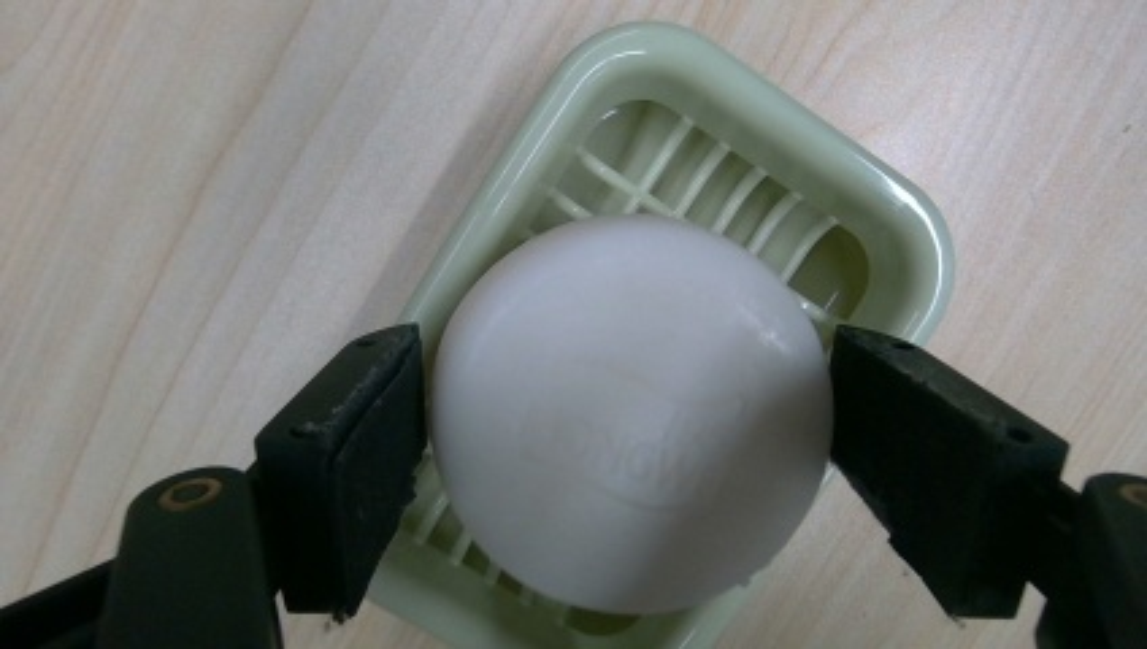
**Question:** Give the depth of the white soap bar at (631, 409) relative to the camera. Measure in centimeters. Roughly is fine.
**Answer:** Around 8 cm

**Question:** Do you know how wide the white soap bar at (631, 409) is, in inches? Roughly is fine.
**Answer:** Around 2 in

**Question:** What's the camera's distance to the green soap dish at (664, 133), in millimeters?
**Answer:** Around 125 mm

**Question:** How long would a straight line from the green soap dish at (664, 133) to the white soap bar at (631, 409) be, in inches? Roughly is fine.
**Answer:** Around 3 in

